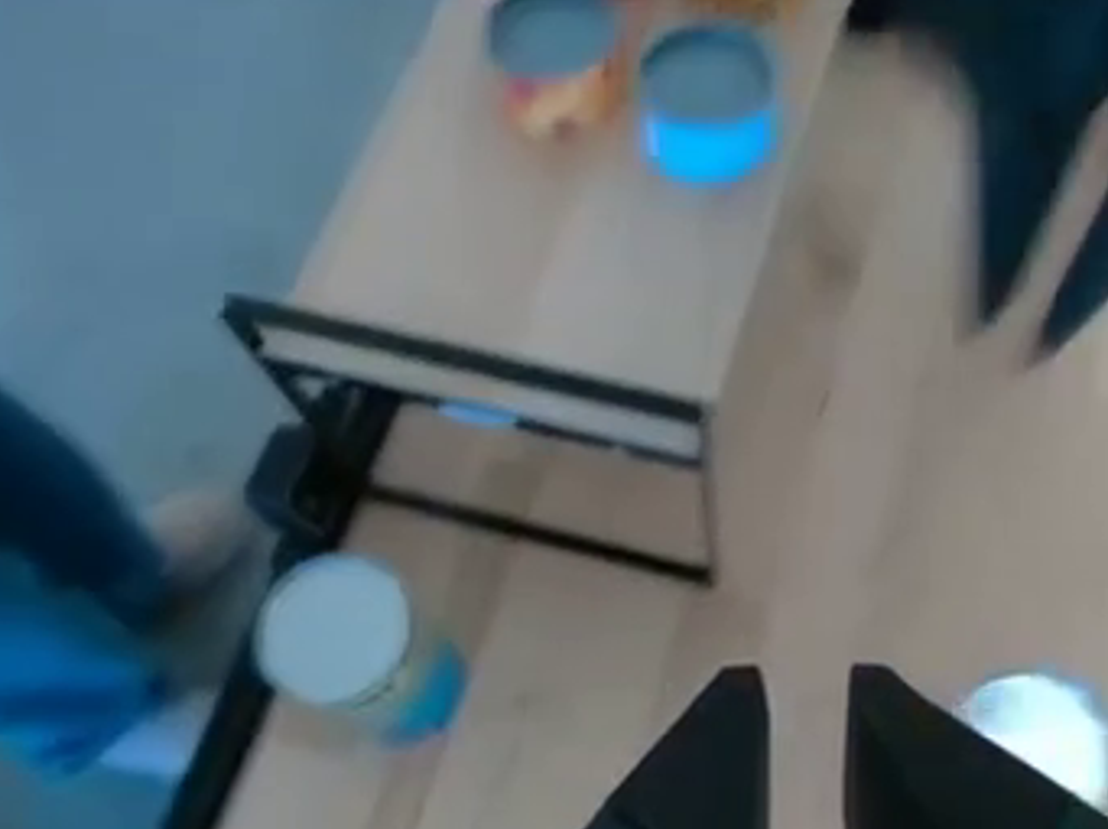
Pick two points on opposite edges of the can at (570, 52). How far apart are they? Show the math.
Actual size ≈ 5.5 cm
Edge pixels: (501, 72), (620, 39)
Size in pixels = √((620 − 501)² + (72 − 39)²) = 123 px
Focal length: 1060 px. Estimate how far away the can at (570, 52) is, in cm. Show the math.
Depth = focal length × actual size / size in pixels = 1060 × 5.5 / 123 = 47.4 cm
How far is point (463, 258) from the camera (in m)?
0.466
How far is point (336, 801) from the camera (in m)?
0.526
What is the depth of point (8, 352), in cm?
163.6
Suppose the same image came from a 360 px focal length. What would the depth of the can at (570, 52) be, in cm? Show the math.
Depth = focal length × actual size / size in pixels = 360 × 5.5 / 123 = 16.1 cm
